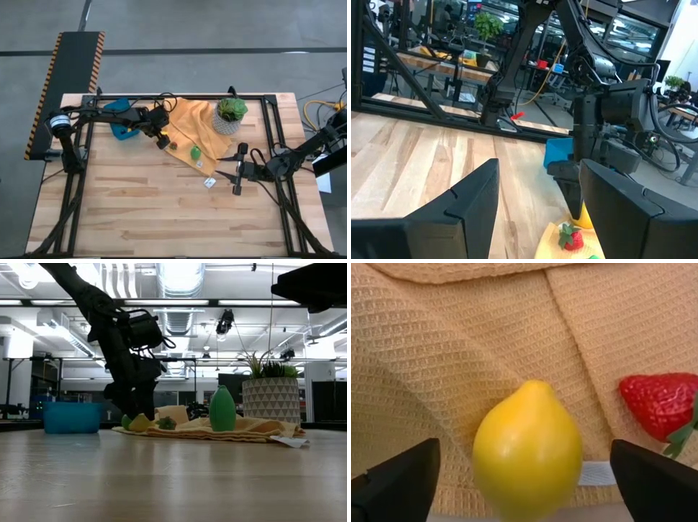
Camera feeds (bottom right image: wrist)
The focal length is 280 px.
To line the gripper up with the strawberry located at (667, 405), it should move 59 mm right and 14 mm up.
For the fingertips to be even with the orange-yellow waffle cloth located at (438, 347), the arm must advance 13 mm.
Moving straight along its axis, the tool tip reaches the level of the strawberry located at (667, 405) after 12 mm.
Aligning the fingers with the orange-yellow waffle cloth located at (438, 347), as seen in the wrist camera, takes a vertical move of 39 mm up.
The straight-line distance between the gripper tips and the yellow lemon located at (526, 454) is 10 mm.
